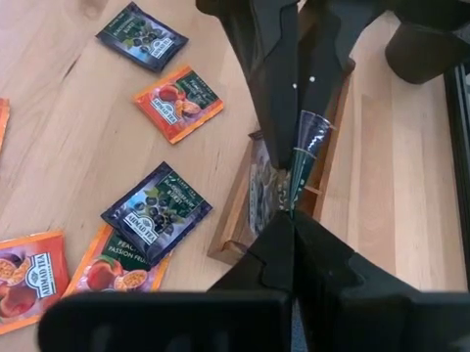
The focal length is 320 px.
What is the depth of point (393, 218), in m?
0.373
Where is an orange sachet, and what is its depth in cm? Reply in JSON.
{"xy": [179, 103], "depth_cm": 33.6}
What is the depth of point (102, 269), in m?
0.260
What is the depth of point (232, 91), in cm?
36.7
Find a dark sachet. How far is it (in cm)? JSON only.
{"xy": [135, 34], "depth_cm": 34.8}
